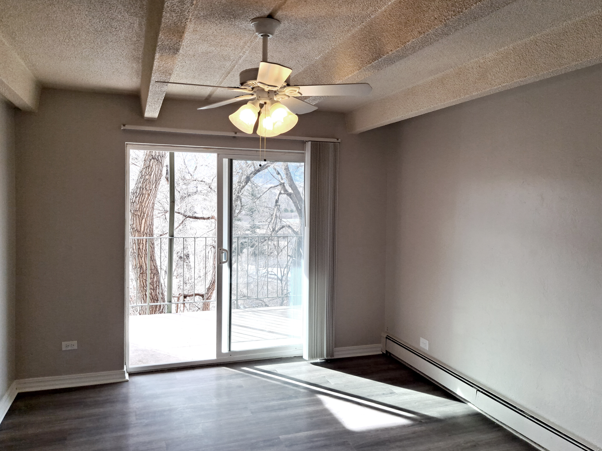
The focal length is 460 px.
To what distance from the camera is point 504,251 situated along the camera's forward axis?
10.5 ft

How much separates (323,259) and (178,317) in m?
2.56

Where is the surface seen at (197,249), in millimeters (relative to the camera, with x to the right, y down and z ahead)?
(-1388, 317, 6204)

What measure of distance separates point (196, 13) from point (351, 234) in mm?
2834

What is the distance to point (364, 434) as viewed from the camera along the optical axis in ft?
10.1

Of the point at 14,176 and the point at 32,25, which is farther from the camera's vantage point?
the point at 14,176

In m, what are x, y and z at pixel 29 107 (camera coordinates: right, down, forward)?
(-2.01, -0.87, 3.43)

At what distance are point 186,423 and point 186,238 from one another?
3190mm

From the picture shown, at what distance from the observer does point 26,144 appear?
3640 mm

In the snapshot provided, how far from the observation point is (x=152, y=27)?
6.78 ft

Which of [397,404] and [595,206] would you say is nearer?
[595,206]

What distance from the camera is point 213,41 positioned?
8.41 feet

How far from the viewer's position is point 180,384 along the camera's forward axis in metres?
3.89

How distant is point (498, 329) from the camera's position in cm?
327

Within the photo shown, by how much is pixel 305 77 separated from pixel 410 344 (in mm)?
2651

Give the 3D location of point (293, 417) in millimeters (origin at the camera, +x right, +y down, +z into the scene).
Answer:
(-52, 1378, 3310)

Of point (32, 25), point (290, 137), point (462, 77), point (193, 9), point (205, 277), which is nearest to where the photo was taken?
point (193, 9)

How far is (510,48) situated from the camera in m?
2.51

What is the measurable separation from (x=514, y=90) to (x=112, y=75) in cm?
281

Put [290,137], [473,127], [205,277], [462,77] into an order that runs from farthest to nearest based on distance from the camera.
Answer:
1. [205,277]
2. [290,137]
3. [473,127]
4. [462,77]

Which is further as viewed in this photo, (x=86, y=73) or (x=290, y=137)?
(x=290, y=137)

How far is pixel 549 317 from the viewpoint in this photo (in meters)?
2.83

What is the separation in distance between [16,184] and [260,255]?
6.91 ft
